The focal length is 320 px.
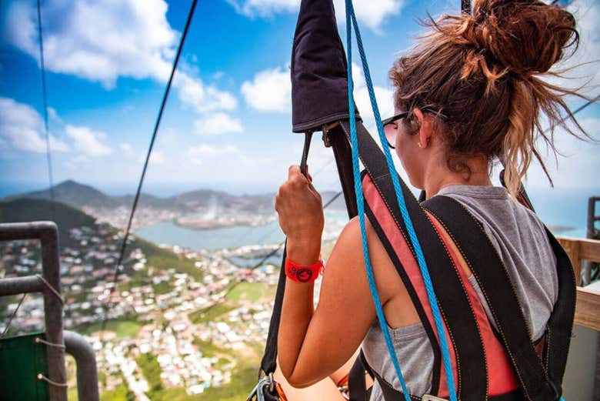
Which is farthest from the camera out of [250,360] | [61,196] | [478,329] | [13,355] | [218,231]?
[61,196]

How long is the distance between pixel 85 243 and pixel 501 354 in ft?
66.3

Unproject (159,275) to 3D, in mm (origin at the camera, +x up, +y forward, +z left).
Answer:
(-3671, 15938, 6906)

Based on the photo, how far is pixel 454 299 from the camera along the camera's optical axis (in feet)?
1.43

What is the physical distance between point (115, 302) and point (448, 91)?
16.7m

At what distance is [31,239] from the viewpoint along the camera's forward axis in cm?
108

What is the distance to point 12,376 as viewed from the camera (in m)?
1.13

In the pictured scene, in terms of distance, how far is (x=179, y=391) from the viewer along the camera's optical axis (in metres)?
7.97

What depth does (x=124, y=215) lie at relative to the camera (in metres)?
19.9

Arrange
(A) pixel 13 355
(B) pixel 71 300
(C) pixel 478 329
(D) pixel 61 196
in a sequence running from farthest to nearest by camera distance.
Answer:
1. (D) pixel 61 196
2. (B) pixel 71 300
3. (A) pixel 13 355
4. (C) pixel 478 329

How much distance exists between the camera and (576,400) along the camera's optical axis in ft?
4.75

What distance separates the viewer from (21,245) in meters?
13.7

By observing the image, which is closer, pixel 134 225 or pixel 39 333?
pixel 39 333

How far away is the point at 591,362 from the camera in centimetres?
145

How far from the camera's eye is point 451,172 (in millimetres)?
575

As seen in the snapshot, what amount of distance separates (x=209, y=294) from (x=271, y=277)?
21.5 feet

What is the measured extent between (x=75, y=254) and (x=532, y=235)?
63.9 ft

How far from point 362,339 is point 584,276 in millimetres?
2842

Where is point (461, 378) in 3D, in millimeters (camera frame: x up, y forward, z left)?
(-250, 455, -228)

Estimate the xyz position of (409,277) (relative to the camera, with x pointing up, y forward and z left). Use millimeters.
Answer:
(-104, 437, -148)

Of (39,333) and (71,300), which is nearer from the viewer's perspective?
(39,333)

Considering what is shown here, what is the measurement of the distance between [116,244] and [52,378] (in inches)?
829
